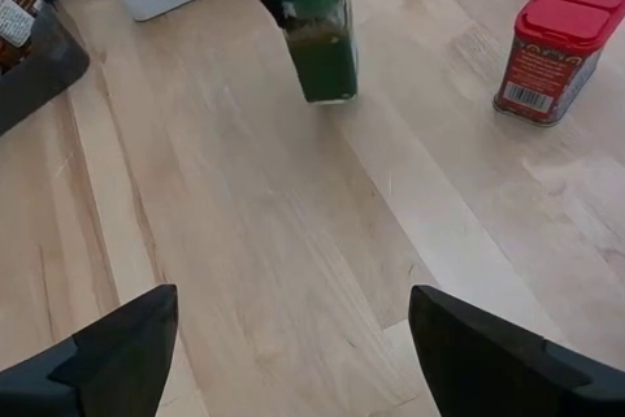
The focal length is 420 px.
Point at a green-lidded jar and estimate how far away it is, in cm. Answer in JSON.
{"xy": [317, 26], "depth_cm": 26.4}
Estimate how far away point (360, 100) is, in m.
0.355
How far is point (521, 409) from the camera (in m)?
0.067
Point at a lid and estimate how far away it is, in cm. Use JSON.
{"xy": [571, 20], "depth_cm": 23.5}
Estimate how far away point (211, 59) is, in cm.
42.9
